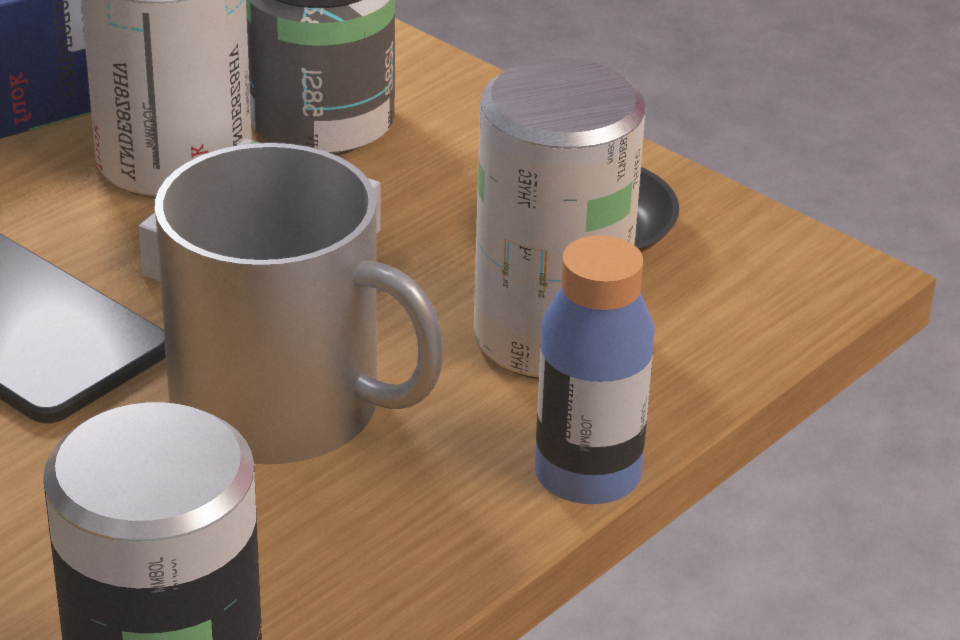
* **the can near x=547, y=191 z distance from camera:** 34.8in
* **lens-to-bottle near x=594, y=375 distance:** 33.2in
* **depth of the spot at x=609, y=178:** 34.9in
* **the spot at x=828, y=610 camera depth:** 75.9in
